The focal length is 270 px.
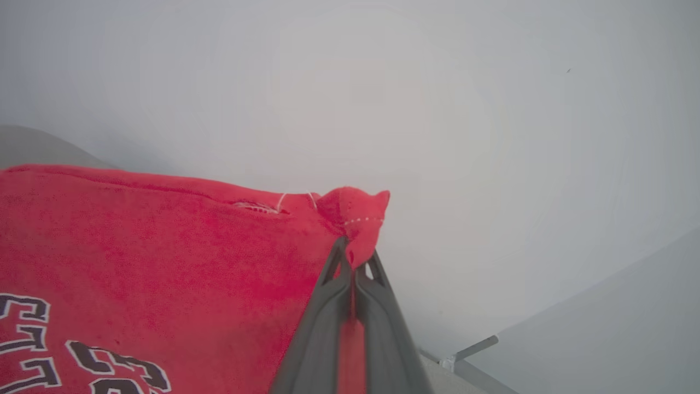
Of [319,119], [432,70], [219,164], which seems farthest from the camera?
[219,164]

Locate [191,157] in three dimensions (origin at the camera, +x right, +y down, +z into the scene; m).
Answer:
(-0.273, -0.067, 0.467)

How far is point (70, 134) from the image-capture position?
1.734ft

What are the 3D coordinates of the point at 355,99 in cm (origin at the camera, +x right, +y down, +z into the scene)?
(0.8, -11.5, 32.3)

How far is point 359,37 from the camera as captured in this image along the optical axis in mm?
281

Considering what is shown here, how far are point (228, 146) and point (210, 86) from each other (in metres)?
0.094

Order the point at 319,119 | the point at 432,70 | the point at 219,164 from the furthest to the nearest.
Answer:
the point at 219,164 > the point at 319,119 > the point at 432,70

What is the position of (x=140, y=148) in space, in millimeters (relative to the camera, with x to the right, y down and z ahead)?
(-386, -88, 492)

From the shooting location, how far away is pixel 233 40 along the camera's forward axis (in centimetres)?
32.1

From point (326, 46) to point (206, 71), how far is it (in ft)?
0.579

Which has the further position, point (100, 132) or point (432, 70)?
point (100, 132)

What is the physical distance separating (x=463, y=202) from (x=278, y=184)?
0.283 m

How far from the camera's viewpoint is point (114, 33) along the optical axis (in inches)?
14.29

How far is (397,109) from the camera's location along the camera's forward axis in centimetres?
31.6

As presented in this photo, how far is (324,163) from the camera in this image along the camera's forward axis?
1.295 feet

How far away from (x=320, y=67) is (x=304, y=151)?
0.121 metres

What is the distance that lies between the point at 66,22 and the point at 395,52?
1.593 ft

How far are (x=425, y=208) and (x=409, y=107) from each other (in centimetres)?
14.9

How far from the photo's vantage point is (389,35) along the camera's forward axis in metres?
0.273

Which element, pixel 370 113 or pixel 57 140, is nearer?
pixel 370 113

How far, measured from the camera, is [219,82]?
363 mm

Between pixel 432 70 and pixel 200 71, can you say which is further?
pixel 200 71

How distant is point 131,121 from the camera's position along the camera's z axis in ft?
1.498
